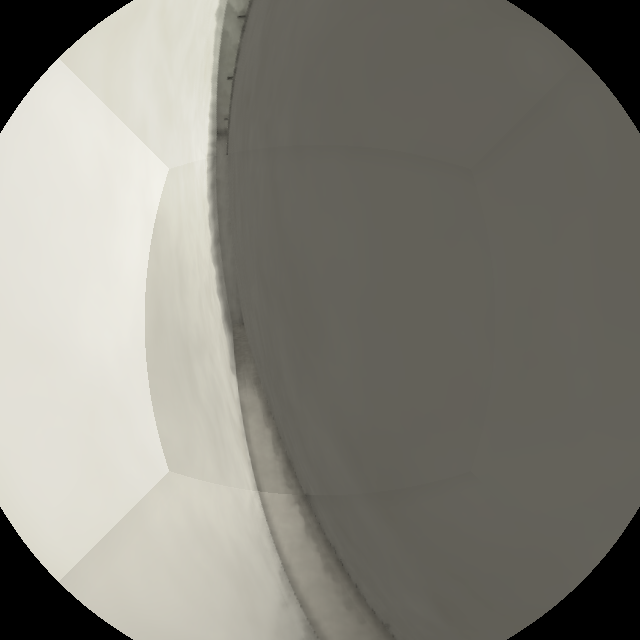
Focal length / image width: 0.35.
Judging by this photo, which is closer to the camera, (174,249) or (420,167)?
(420,167)

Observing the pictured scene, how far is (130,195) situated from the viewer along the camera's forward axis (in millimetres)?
230

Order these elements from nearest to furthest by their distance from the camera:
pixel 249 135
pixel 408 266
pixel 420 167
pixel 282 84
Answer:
pixel 420 167 → pixel 408 266 → pixel 282 84 → pixel 249 135

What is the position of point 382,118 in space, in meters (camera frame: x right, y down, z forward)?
(0.035, -0.112, 0.085)

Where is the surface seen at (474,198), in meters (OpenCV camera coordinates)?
(0.058, -0.045, 0.061)

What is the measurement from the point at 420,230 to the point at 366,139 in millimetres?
72

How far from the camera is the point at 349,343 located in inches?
7.20

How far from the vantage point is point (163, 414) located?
0.922 ft

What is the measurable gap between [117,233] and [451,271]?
1.229 feet

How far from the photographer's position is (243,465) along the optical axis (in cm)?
88.7

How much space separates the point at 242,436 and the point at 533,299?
5.069ft

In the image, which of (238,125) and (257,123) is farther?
(238,125)

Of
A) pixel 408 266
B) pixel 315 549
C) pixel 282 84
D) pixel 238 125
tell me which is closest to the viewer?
pixel 408 266

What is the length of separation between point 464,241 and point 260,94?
0.61 meters

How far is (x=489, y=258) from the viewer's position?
0.06m

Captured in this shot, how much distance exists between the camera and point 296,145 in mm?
201

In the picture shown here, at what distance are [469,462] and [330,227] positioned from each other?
188 mm

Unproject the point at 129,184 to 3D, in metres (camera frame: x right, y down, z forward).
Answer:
(-0.310, -0.220, 0.219)

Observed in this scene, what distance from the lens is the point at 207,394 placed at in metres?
0.66

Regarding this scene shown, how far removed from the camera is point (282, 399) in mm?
717

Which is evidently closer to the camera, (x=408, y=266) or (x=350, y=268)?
(x=408, y=266)

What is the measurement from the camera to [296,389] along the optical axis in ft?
1.44

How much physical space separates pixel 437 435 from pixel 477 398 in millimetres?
39
